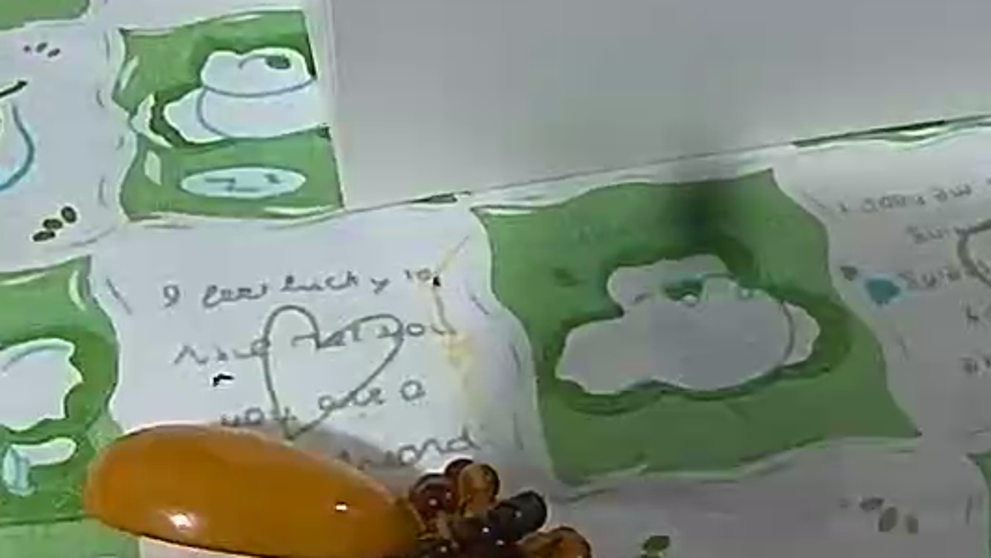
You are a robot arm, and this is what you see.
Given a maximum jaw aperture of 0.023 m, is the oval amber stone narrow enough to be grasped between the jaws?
yes
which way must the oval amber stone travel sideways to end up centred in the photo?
right
